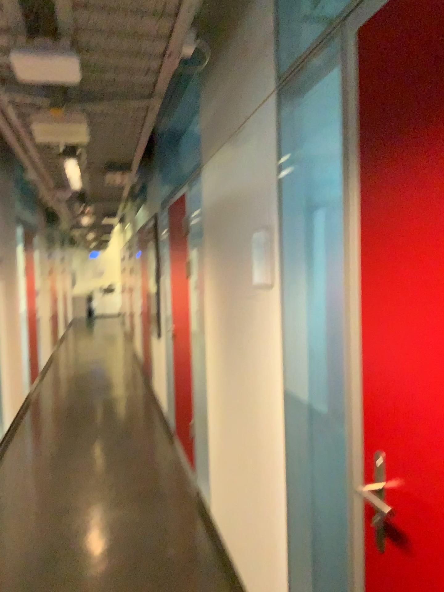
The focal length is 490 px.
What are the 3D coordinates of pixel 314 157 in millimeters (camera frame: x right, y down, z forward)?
(310, -438, 1634)

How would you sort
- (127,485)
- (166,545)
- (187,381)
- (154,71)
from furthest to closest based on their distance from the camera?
(187,381), (127,485), (166,545), (154,71)

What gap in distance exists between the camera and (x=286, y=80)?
5.33 feet

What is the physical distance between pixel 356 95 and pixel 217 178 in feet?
4.77

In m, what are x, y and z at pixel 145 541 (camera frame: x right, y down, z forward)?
(-0.43, 1.42, 2.79)

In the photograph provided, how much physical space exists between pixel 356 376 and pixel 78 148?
225cm

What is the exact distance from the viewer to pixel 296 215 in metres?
1.67

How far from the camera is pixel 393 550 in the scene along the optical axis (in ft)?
3.53

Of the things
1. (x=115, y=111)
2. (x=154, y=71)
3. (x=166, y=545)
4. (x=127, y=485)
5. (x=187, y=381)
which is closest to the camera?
(x=154, y=71)

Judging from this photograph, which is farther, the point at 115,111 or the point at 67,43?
the point at 115,111

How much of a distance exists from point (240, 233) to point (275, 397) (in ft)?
2.44

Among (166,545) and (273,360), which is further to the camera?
(166,545)

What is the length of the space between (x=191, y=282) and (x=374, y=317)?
93.6 inches

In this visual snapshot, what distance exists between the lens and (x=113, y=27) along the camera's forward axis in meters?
1.59

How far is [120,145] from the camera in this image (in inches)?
117

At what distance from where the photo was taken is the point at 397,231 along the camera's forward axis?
1.01 m

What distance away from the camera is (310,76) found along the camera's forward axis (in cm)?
158

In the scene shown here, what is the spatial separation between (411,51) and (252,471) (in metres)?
1.72

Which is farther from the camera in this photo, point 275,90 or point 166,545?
point 166,545

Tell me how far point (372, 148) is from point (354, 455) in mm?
756

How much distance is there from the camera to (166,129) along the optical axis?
193 inches

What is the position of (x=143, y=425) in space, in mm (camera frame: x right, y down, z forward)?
(-766, 1341, 4863)

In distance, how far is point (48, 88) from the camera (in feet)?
6.34
